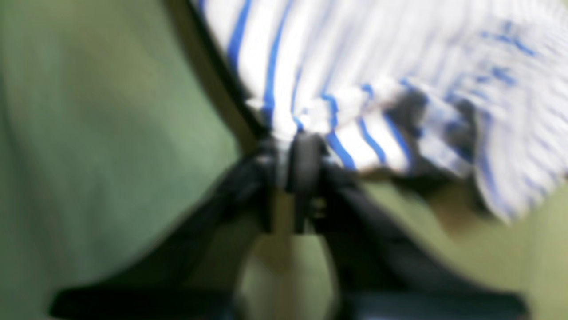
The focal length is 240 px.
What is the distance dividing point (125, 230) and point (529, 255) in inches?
10.11

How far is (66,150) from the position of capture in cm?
10.4

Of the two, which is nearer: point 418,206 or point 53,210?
point 53,210

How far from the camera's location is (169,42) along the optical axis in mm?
122

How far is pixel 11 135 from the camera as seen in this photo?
100 millimetres

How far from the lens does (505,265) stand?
0.16 meters

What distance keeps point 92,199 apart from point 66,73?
0.06 meters

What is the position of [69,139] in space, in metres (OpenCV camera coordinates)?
(-0.097, -0.010, 0.105)

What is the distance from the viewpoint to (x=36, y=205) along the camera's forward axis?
99 millimetres

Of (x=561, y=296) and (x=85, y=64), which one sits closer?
(x=85, y=64)

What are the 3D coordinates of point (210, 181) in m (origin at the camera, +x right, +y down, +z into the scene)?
(-0.039, 0.009, 0.118)

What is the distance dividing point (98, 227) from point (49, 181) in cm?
2.8

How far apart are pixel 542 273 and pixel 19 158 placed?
0.32m

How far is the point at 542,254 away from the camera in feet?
0.57

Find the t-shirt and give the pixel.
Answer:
[310,66]

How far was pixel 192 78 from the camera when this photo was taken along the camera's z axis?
122 mm

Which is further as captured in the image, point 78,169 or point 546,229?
point 546,229

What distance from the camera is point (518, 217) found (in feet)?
0.56
